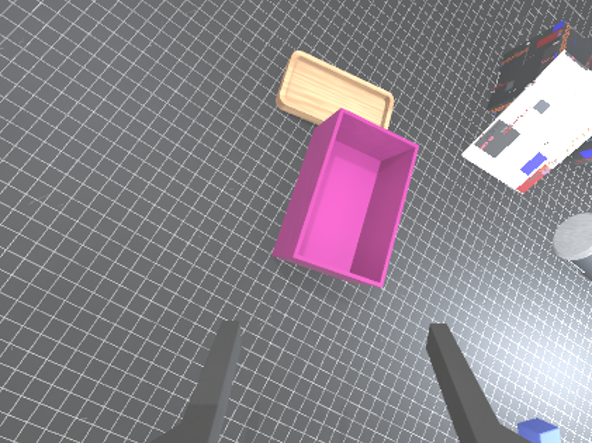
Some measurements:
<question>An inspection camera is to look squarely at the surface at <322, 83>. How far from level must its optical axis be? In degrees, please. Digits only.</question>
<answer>90</answer>
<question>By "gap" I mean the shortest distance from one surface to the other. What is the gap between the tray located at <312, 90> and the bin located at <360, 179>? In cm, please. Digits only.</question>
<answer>0.5</answer>
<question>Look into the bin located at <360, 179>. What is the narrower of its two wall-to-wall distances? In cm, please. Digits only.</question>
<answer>7.6</answer>
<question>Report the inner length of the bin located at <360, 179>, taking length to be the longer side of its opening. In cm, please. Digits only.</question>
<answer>12.7</answer>
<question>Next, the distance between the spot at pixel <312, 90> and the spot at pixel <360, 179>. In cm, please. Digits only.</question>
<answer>10.2</answer>
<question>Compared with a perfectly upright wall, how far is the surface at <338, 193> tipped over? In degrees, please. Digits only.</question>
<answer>90</answer>
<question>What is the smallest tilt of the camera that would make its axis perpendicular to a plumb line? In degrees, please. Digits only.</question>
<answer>72</answer>
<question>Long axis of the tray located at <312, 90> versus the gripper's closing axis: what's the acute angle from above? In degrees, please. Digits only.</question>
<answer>14</answer>
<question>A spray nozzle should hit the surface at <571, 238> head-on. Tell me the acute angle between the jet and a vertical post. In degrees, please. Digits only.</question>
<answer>90</answer>
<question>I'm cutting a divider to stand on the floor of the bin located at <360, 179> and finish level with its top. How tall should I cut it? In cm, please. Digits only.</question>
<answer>6.4</answer>
